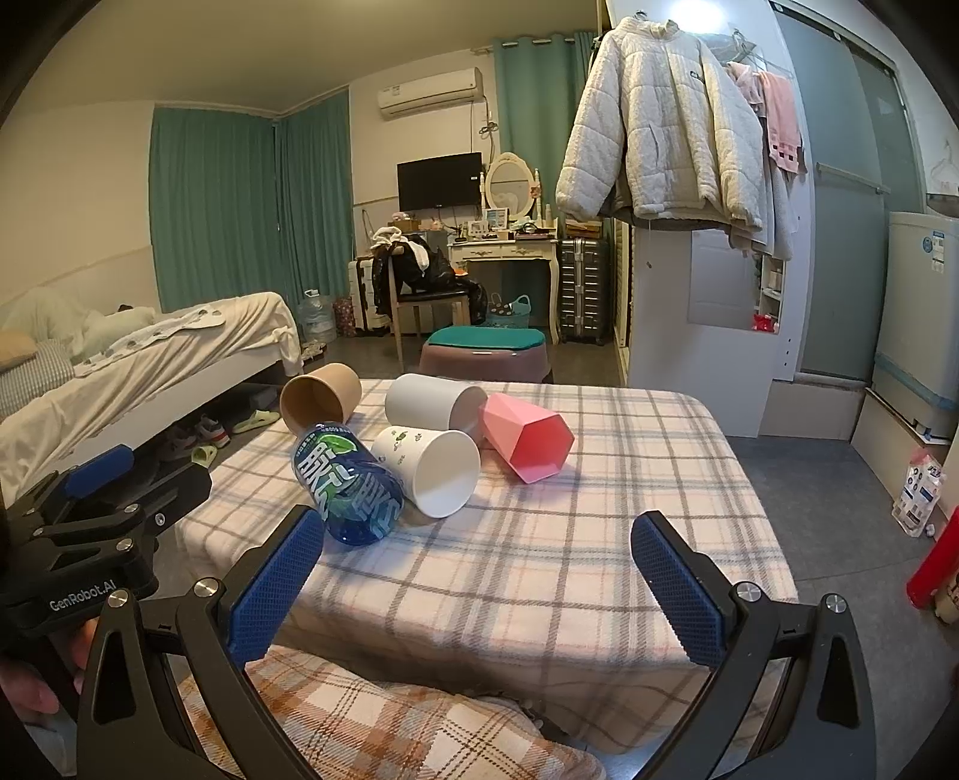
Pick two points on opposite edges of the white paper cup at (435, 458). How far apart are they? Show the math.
True size ≈ 6.7 cm
Edge pixels: (402, 485), (466, 434)
Size in the image = sqrt((466 - 402)^2 + (485 - 434)^2) = 82 px
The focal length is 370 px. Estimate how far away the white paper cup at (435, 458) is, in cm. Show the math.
Depth = focal length * true size / size in the image = 370 * 6.7 / 82 = 30.2 cm
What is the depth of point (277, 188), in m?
3.037
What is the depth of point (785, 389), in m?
1.132
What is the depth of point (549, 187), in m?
2.404
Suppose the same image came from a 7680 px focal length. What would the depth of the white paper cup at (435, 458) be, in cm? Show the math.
Depth = focal length * true size / size in the image = 7680 * 6.7 / 82 = 627.5 cm
